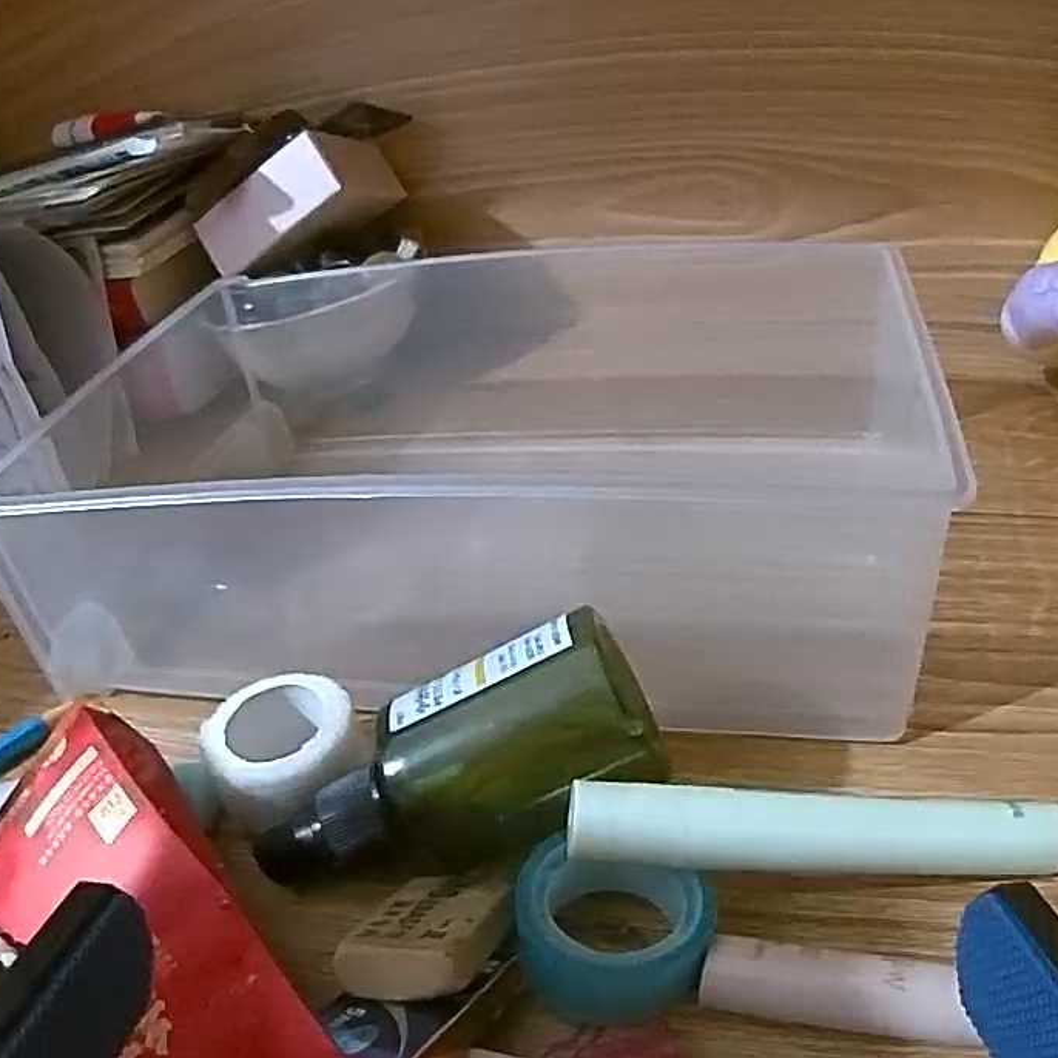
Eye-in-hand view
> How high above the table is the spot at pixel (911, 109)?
105 millimetres
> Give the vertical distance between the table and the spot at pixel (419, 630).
32 millimetres
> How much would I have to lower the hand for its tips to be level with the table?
63 millimetres
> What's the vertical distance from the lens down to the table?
172 millimetres
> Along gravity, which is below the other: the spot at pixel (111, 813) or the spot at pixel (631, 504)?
The spot at pixel (111, 813)
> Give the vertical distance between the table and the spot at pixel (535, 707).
44 millimetres
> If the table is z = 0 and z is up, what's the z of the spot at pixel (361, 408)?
17 millimetres
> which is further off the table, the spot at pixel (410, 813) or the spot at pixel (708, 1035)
The spot at pixel (410, 813)
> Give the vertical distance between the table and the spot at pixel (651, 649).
28 millimetres
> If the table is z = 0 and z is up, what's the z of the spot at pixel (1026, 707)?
0 millimetres
